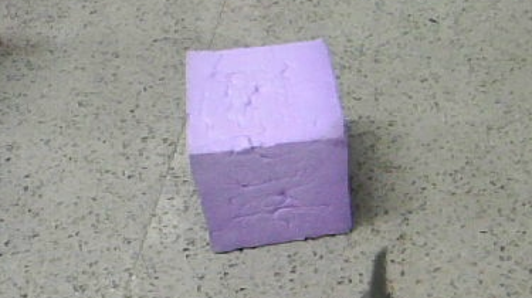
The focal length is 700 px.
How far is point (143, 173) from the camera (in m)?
0.325
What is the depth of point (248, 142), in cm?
25.4
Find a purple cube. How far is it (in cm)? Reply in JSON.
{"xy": [268, 146], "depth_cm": 25.3}
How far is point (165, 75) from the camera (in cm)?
37.2
